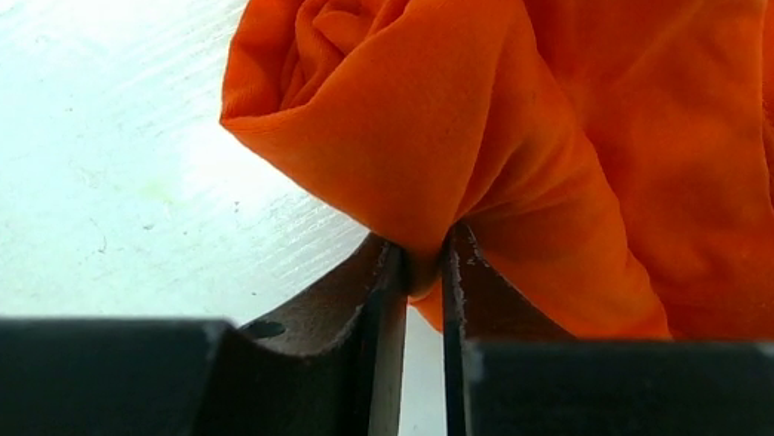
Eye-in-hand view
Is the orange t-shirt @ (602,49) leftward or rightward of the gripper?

Right, I think.

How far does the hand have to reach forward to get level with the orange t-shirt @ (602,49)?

About 0.037 m along the axis.

